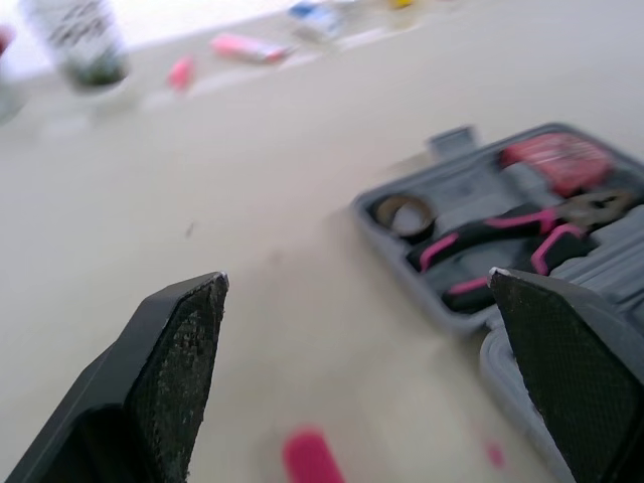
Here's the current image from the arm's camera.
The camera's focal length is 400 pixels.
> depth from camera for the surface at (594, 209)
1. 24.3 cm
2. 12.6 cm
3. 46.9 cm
1
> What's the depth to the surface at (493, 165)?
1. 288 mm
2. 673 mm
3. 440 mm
1
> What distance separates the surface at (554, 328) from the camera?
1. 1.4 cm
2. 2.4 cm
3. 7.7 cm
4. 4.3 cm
3
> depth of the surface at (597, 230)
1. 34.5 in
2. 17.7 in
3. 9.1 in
3
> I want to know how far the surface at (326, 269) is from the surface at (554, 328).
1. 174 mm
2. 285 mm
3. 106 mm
1
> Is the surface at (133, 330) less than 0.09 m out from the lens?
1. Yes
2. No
1
